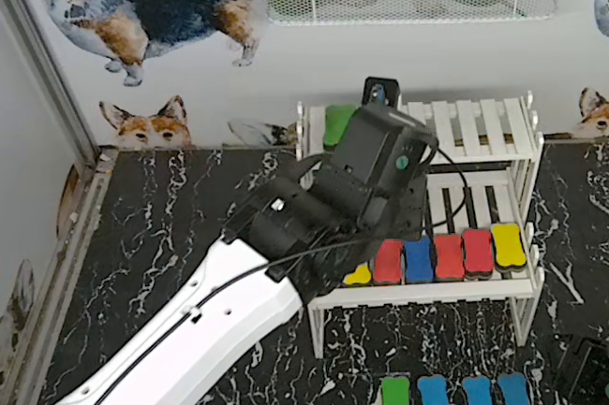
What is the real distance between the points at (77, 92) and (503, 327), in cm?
80.0
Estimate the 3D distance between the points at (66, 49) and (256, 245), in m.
0.81
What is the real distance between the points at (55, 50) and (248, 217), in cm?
79.7
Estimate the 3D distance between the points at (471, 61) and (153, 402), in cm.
84.0
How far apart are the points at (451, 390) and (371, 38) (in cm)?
55.7
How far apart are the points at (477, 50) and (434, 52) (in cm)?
7.0
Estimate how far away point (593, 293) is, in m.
1.04
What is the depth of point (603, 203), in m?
1.16
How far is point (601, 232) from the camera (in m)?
1.12
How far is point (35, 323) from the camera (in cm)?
107.7
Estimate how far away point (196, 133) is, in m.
1.26
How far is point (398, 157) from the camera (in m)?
0.53
